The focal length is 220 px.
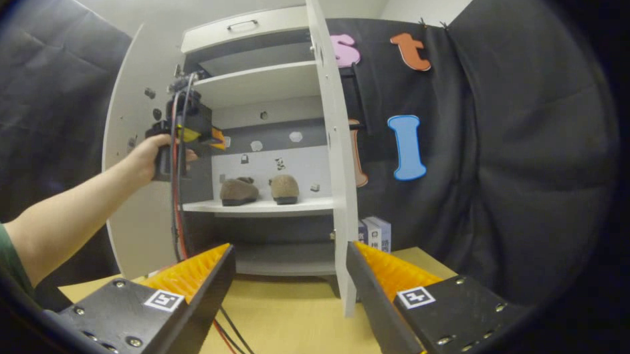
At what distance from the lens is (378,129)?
2.824 feet

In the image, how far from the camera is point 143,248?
0.377 meters

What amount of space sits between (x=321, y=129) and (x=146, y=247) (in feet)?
2.419

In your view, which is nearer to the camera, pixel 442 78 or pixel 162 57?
pixel 162 57

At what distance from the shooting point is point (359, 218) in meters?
0.889

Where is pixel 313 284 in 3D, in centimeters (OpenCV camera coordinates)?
(0.8, 42.0, 64.8)

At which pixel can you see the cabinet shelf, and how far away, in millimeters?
[261,206], 560 millimeters

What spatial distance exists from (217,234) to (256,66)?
819 millimetres

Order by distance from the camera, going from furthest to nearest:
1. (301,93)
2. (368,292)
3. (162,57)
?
(301,93) → (162,57) → (368,292)

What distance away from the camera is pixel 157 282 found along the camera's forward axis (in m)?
0.075

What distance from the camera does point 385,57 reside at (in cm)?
83.8

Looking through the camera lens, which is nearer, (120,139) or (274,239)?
(120,139)

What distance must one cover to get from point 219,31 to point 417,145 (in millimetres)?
958

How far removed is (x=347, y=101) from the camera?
85.5cm

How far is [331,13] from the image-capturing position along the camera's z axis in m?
1.605

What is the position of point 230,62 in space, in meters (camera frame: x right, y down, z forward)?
(-0.326, -0.514, 0.685)

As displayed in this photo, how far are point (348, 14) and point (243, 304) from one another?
2.701 m

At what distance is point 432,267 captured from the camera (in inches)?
25.70
